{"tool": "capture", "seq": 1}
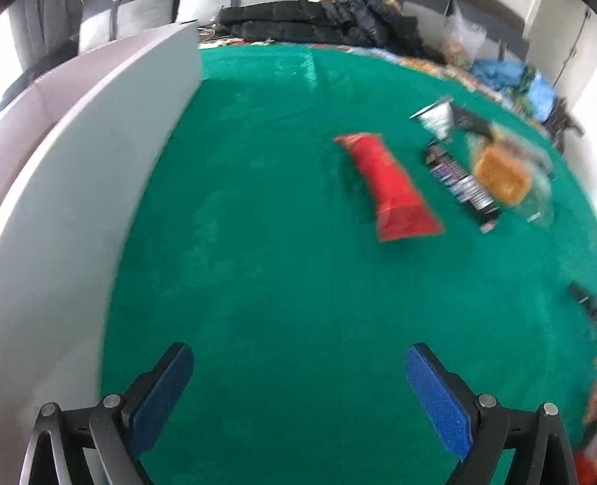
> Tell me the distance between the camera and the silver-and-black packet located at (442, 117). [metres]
0.267 m
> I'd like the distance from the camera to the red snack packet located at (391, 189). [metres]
0.176 m
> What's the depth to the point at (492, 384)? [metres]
0.129 m
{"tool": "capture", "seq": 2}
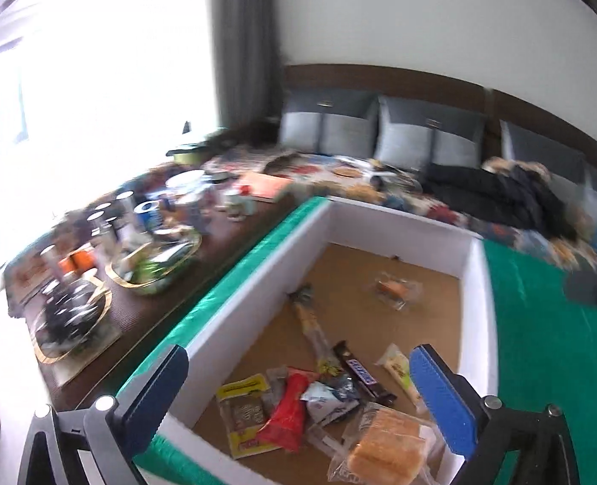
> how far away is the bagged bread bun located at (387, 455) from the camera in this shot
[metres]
0.165 m
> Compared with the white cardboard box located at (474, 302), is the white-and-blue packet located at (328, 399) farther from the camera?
no
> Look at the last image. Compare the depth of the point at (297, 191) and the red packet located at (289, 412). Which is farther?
the point at (297, 191)
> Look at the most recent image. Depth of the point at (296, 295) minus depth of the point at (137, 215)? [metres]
-0.268 m
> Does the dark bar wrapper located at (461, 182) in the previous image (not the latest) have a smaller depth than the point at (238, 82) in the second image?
yes
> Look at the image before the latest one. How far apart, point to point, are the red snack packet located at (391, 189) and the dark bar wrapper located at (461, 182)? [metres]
0.100 m
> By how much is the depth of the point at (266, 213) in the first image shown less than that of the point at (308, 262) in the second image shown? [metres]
0.276 m
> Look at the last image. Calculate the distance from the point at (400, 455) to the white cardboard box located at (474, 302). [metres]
0.264 m
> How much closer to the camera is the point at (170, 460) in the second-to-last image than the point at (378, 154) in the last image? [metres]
1.207 m
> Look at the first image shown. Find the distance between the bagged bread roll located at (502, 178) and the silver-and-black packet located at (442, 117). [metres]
0.108 m
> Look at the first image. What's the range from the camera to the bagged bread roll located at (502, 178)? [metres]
0.217 m
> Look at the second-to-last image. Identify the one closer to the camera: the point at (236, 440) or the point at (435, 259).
the point at (236, 440)
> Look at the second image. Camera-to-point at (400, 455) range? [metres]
0.162 m
